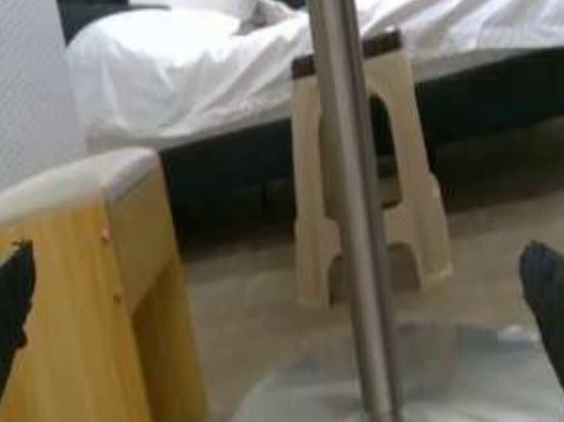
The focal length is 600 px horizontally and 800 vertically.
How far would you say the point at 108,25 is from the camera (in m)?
2.258

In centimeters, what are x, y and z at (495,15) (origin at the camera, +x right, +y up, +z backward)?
(61.0, 42.0, -181.1)

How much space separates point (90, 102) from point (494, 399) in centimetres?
167.2

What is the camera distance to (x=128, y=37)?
221.1cm

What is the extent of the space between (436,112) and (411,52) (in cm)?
15.9

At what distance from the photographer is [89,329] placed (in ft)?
2.653

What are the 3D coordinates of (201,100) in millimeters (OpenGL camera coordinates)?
(-284, 289, -2098)

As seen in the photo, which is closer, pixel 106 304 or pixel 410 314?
pixel 106 304

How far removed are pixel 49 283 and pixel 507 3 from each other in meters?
1.482

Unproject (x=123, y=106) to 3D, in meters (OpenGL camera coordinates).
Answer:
(-0.575, 0.284, -2.154)

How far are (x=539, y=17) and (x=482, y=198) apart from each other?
1.506 ft

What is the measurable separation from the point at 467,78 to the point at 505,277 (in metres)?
0.606

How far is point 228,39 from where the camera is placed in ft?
6.904

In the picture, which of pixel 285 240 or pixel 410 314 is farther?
pixel 285 240

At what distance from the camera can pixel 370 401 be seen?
102.6 cm

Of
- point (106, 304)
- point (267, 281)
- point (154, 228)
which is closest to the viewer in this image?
point (106, 304)

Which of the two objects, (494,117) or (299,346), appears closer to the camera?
(299,346)

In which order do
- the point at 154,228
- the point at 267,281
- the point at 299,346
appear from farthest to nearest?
the point at 267,281 > the point at 299,346 > the point at 154,228

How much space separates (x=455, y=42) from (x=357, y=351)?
105.8 centimetres

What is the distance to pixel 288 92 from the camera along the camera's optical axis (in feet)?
6.594

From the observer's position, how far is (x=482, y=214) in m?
1.875

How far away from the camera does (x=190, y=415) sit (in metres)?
1.172

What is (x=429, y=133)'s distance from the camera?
192.5 centimetres
